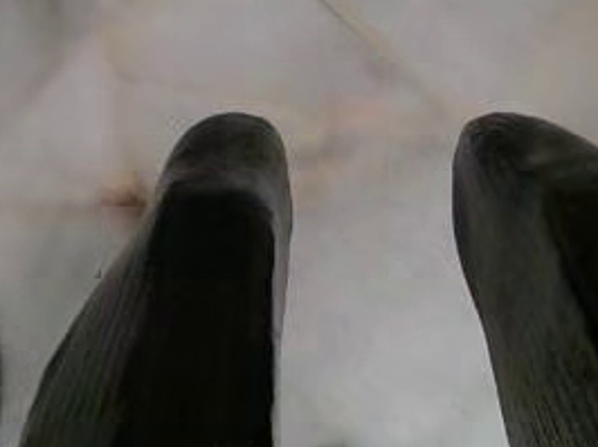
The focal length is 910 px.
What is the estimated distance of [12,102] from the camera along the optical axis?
70.3cm

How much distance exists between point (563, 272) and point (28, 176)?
26.20 inches

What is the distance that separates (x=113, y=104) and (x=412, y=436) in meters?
0.33

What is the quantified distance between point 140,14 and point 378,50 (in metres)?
0.19

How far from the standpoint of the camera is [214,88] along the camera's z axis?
0.70 metres

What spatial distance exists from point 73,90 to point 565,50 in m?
0.38

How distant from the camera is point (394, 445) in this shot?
0.67 m

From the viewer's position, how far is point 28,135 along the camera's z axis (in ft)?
2.29

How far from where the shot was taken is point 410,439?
667 mm

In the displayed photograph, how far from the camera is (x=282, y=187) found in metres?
0.09

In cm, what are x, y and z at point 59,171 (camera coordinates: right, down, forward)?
(-18.4, -3.9, 69.4)

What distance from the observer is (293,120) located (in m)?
0.69

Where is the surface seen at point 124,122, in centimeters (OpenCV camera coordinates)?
(-13.5, -7.8, 69.7)

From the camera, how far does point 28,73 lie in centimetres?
70.7

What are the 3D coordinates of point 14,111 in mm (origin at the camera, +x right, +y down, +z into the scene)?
(-225, -88, 702)

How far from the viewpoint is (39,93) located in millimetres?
704
